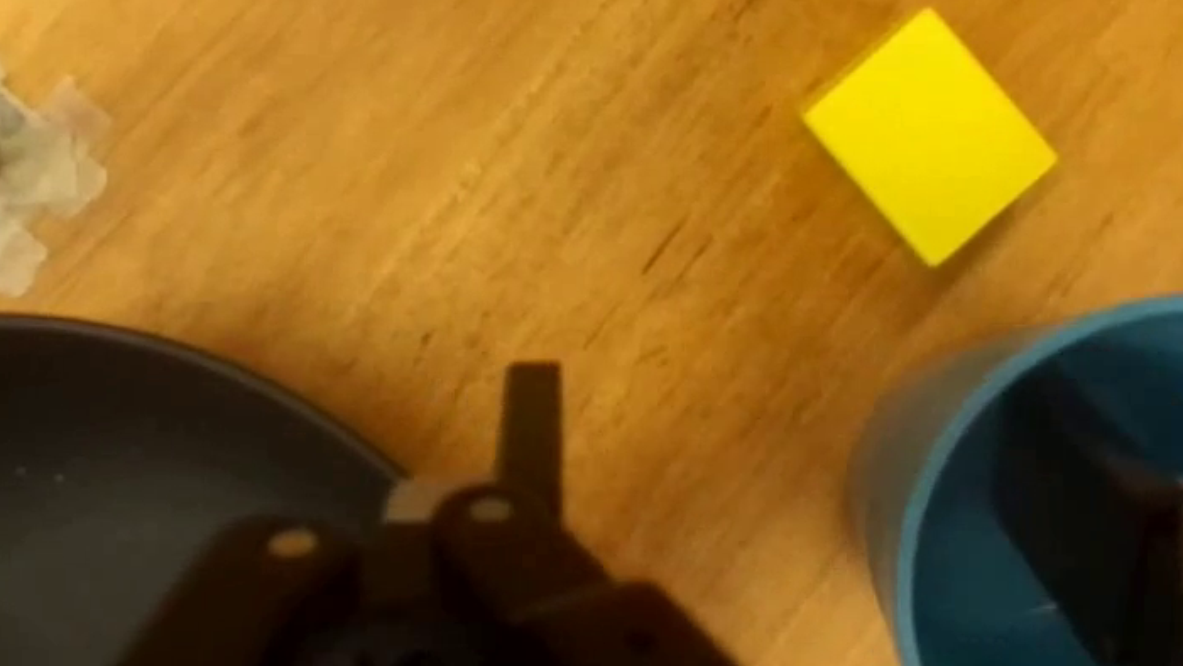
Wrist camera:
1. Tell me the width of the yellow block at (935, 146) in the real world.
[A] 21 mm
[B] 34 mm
[B]
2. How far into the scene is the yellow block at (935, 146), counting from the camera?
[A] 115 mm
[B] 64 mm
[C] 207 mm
[C]
